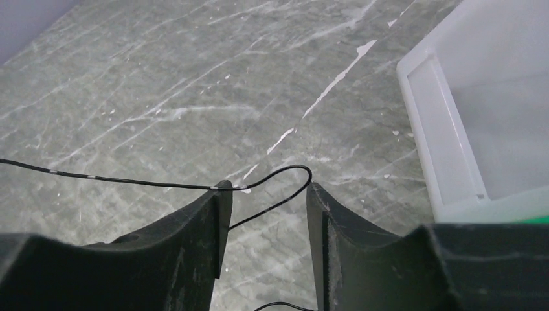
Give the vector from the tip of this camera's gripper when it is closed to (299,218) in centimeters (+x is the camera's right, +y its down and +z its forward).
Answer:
(2.0, 2.7, 5.1)

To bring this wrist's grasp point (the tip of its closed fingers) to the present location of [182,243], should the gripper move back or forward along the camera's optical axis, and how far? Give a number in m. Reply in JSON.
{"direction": "back", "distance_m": 0.071}

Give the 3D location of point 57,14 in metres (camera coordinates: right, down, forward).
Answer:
(-0.390, -0.246, 0.489)

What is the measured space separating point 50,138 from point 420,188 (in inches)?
15.65

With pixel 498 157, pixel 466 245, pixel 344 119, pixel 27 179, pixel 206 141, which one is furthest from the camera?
pixel 27 179

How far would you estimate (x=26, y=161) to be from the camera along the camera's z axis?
0.327 m

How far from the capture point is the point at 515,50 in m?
0.175

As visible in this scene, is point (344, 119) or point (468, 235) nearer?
point (468, 235)

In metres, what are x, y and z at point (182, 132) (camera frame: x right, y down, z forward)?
(-0.095, -0.021, 0.273)

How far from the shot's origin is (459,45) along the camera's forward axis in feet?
0.560

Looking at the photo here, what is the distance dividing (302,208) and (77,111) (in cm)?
31.4

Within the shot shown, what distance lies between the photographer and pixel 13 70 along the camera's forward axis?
446 millimetres

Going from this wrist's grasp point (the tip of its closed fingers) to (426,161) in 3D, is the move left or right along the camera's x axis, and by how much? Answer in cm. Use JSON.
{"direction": "right", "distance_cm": 9.1}

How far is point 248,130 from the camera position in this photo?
0.820 feet

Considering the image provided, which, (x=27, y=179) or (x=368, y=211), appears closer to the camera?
(x=368, y=211)

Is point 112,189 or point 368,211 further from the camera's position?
point 112,189

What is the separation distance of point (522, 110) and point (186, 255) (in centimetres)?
22.6

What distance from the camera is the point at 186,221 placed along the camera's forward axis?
0.306 ft

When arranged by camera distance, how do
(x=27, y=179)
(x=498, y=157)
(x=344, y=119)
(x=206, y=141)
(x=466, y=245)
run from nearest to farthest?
(x=466, y=245), (x=498, y=157), (x=344, y=119), (x=206, y=141), (x=27, y=179)

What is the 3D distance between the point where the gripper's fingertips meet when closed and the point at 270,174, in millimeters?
74

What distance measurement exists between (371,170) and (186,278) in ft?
0.504

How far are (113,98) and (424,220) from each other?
13.56 inches

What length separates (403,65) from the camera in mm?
193

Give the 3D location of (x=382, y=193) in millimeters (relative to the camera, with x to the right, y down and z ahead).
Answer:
(71, 27, 192)

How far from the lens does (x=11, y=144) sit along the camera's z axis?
351 millimetres

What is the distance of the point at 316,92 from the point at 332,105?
0.021 meters

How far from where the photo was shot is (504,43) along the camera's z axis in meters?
0.169
